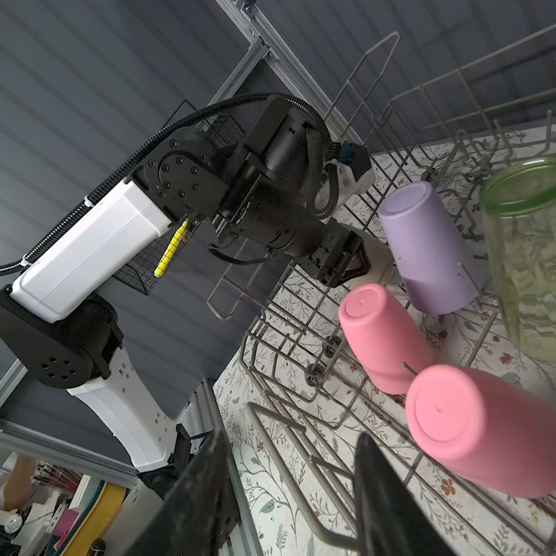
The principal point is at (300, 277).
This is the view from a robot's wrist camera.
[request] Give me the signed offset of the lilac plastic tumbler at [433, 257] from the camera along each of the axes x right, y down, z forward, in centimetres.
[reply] (14.7, -1.5, 32.3)
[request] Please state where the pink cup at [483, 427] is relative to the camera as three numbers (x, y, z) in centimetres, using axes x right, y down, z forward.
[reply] (11.7, 8.8, 18.9)
